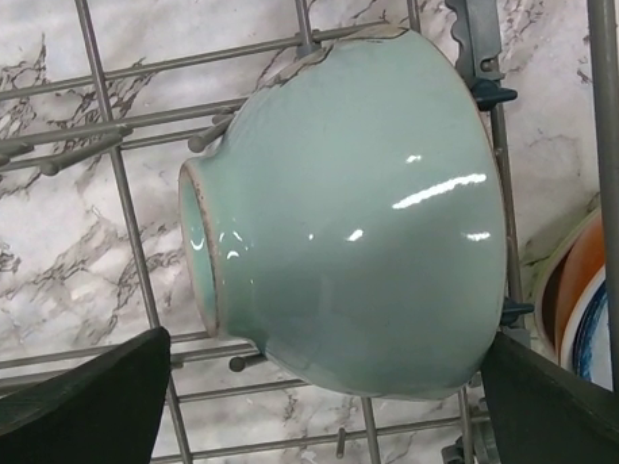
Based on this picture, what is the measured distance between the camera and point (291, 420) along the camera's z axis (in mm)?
276

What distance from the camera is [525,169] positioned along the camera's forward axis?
0.826 feet

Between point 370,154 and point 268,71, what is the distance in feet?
0.51

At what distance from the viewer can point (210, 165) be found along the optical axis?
139 mm

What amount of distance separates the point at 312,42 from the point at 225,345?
6.09 inches

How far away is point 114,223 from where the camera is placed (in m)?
0.28

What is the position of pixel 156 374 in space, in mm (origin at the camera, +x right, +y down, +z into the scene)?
(-40, 37, 138)

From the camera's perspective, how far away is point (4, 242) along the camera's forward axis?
11.11 inches

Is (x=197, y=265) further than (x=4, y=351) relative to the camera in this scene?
No

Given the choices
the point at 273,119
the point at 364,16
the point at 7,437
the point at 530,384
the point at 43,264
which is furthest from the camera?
the point at 43,264

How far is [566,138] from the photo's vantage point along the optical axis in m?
0.25

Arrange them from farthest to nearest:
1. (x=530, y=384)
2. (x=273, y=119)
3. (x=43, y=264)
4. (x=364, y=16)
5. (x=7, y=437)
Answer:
(x=43, y=264)
(x=364, y=16)
(x=273, y=119)
(x=530, y=384)
(x=7, y=437)

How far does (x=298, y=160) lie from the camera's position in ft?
0.41

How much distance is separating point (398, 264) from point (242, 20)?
7.20 inches

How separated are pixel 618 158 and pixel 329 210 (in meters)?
0.06

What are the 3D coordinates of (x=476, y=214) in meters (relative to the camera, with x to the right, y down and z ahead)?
(0.038, -0.004, 0.118)

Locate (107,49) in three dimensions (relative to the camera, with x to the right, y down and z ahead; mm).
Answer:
(-96, -87, 268)

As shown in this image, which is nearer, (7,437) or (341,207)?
(7,437)

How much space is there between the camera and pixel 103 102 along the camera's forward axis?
0.24 metres

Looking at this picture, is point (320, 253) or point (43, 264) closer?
point (320, 253)

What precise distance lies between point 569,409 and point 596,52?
65mm

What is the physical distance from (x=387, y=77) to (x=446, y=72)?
0.01 m

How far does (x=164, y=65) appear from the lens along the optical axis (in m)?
0.26
